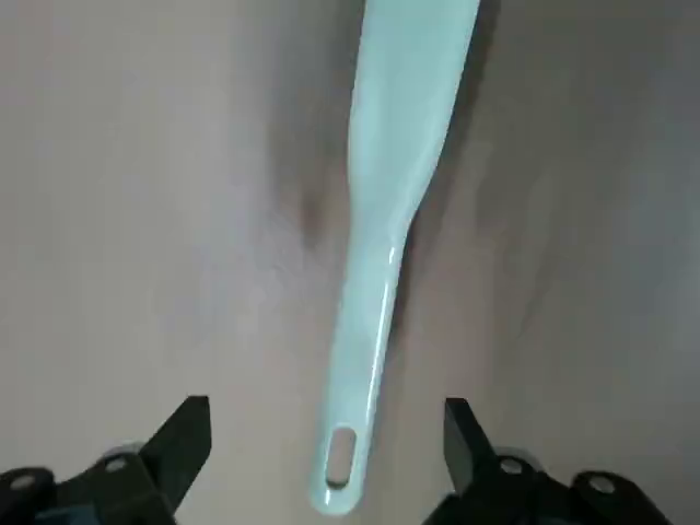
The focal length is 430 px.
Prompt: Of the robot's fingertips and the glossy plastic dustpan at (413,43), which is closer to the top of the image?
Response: The glossy plastic dustpan at (413,43)

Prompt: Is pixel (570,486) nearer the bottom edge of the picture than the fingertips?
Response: Yes

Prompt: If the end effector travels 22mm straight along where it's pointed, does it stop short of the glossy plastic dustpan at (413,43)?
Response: No

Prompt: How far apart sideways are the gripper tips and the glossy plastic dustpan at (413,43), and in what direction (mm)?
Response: 30 right

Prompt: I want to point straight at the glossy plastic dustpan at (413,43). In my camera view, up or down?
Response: up

